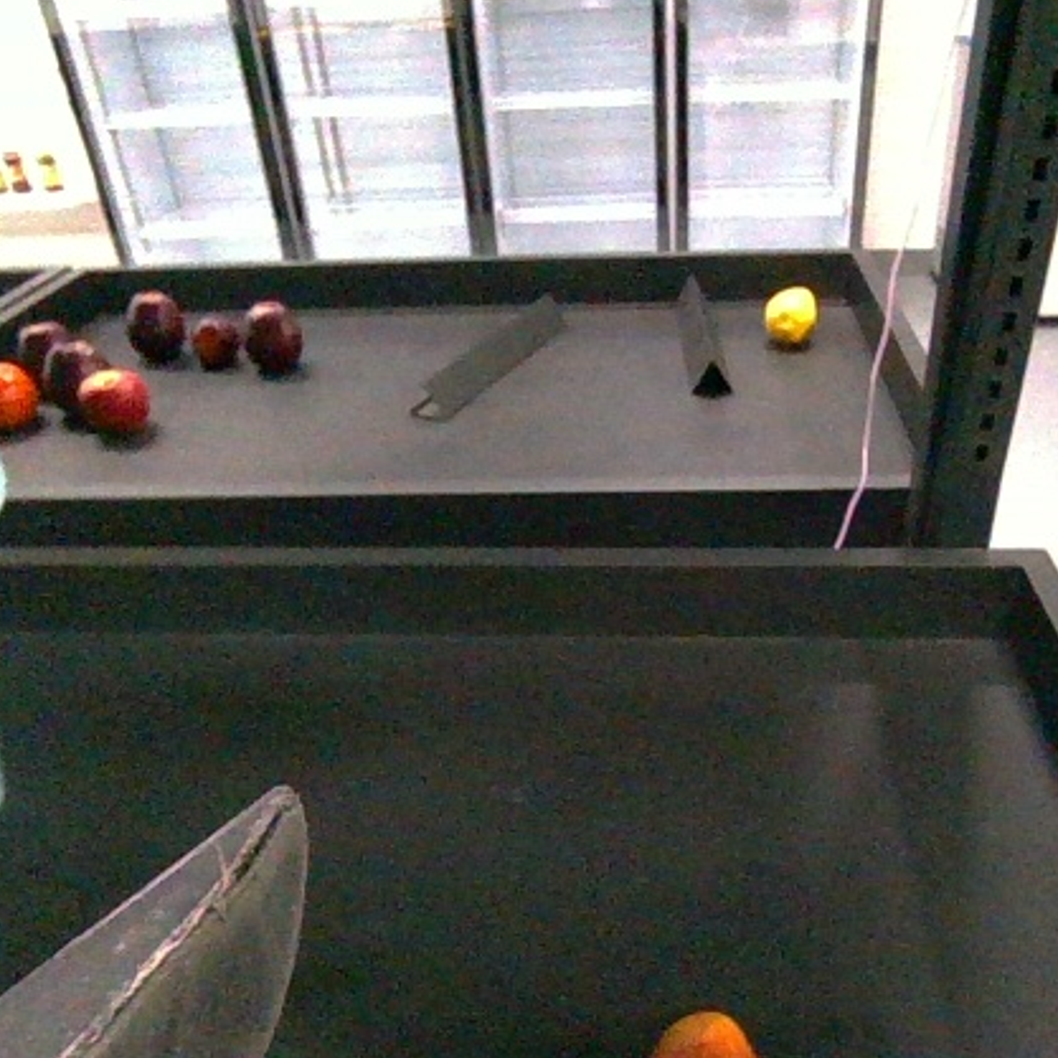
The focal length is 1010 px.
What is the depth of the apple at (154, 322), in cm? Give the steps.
Physical span ≈ 9.8 cm
Edges: (154, 290), (154, 364)
Span in pixels = 364 - 290 = 74 px
Distance = focal length · physical span / span in pixels = 1010 · 9.8 / 74 = 133.8 cm
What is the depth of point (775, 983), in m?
0.549
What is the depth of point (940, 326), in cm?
74.4
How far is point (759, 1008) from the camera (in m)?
0.534
